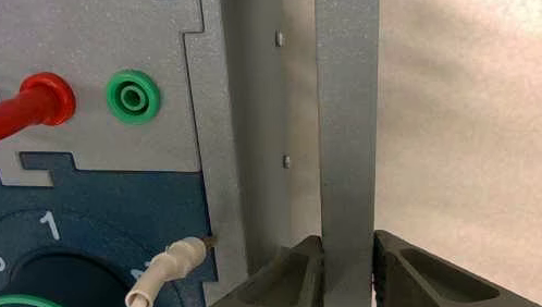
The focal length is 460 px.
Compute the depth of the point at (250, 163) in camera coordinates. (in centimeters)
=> ~13.3 cm
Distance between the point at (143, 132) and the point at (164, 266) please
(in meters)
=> ~0.036 m
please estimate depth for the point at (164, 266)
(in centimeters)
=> ~11.2 cm
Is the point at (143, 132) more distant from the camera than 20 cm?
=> no
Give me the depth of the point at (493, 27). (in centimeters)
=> ~17.7 cm
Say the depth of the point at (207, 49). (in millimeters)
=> ~113 mm
